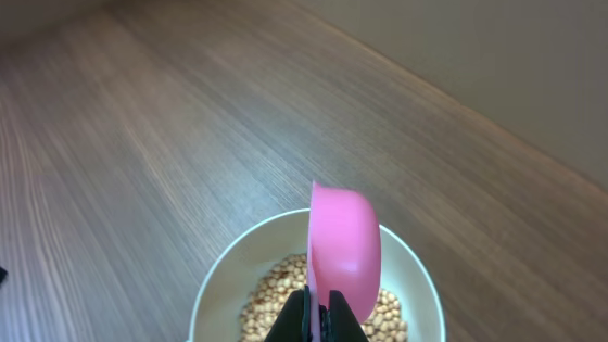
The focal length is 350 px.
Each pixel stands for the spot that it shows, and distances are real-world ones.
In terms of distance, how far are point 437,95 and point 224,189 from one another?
1.028ft

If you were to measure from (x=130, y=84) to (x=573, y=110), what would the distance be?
1.993 ft

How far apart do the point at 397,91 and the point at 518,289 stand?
0.963 feet

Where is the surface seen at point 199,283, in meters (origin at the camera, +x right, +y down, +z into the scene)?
(-0.108, 0.117, 0.365)

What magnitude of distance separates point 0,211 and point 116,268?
200 millimetres

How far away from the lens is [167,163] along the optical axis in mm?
468

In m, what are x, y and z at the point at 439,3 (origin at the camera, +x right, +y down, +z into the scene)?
(0.161, -0.199, 0.414)

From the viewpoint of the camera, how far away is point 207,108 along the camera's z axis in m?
0.523

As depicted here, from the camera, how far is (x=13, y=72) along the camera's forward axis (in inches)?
25.17

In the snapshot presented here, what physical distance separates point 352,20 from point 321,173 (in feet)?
0.924

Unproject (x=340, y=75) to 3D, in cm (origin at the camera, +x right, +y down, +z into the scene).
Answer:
(5.5, -14.3, 53.0)

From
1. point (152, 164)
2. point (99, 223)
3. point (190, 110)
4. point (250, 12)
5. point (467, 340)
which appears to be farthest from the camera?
point (250, 12)

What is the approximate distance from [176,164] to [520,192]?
41.7cm

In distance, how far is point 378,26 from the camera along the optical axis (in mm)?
520

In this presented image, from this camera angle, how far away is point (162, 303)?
0.357 meters

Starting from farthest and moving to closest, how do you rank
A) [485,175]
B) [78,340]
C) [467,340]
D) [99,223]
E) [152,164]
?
1. [152,164]
2. [99,223]
3. [485,175]
4. [78,340]
5. [467,340]

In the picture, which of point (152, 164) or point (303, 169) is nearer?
point (303, 169)

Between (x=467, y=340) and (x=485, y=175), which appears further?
(x=485, y=175)

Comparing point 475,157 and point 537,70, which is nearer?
point 537,70

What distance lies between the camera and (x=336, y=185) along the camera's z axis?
1.362ft

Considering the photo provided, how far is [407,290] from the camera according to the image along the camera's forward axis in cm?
26.3

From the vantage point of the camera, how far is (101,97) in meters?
0.568

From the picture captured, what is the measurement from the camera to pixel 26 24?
2.282ft
